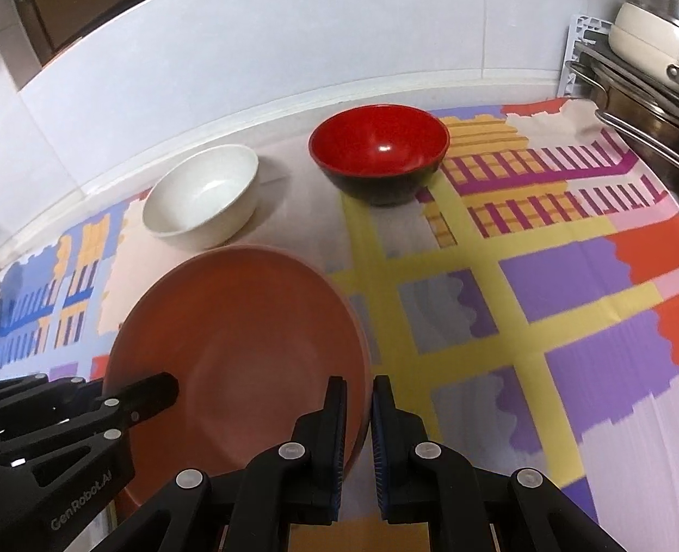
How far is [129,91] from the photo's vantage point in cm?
29.6

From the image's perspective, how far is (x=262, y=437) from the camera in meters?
0.14

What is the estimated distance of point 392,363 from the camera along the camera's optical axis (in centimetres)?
22.0

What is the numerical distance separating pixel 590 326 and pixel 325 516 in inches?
9.53

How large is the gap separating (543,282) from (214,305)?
237mm

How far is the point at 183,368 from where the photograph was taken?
0.16 meters

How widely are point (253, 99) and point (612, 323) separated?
43.4cm

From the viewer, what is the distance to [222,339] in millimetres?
163

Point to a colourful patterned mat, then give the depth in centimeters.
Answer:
[570,302], 21.8 centimeters

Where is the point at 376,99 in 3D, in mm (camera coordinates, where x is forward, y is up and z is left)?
(370, 216, -42)

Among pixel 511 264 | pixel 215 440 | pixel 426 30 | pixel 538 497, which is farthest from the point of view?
pixel 426 30

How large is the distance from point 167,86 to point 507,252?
0.40 meters

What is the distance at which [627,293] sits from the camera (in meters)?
0.21

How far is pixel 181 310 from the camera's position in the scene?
0.16 metres

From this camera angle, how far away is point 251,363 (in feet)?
0.52

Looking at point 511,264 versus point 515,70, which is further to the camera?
point 515,70

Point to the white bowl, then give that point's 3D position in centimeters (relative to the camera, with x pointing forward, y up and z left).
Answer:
(203, 204), at (34.8, 8.1, 15.2)

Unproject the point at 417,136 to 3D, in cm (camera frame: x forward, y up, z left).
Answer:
(29.6, 13.4, -7.2)

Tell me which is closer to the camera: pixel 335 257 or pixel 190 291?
pixel 190 291
